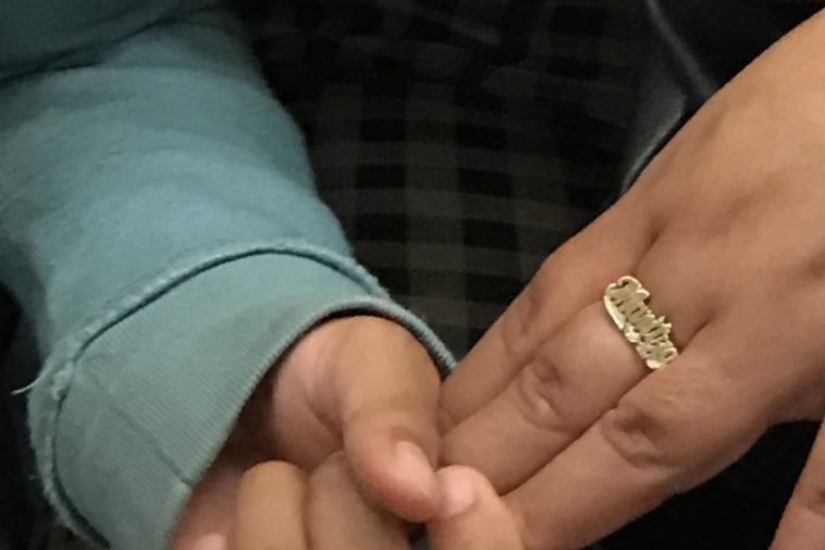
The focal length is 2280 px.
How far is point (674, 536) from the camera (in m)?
0.49
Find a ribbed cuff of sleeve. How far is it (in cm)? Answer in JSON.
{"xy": [183, 400], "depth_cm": 49.2}
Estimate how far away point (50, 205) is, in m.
0.54
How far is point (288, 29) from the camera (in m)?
0.65
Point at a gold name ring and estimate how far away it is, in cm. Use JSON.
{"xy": [640, 321], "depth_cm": 46.7}
